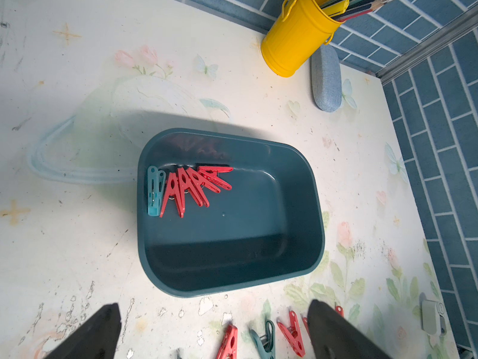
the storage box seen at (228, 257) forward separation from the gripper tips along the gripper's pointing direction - 14.9 cm.
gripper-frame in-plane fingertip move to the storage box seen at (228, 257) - 2.0 cm to the right / 11.9 cm down.
